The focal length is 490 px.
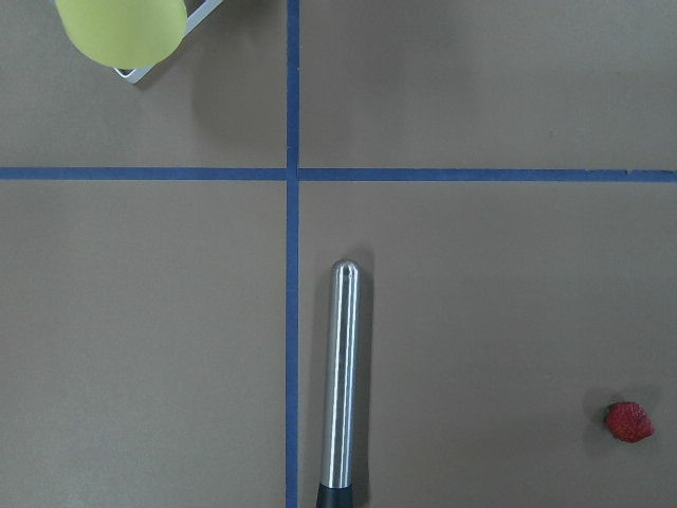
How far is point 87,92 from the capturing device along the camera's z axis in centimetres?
39.2

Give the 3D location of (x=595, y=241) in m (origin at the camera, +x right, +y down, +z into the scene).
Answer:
(0.203, -0.012, 0.390)

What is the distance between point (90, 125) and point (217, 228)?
13.0 cm

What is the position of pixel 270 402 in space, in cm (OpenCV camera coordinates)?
(-5.5, 11.7, 39.5)

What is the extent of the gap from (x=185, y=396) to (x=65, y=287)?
131 millimetres

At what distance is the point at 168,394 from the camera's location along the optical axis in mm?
396

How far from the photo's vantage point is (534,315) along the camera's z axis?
391 mm

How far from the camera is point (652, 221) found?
38.9 cm

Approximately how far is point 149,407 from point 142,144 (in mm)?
211

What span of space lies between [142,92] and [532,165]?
315 mm

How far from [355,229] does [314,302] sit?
0.220ft

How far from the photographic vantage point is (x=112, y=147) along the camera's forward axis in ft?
1.288

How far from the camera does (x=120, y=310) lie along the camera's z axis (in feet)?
1.296

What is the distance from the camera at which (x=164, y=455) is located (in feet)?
1.302

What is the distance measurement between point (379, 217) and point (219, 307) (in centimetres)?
14.7

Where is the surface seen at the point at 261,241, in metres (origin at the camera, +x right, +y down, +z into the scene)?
(-0.062, -0.012, 0.393)

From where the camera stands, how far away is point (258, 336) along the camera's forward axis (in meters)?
0.394

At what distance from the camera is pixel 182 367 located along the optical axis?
1.297 feet
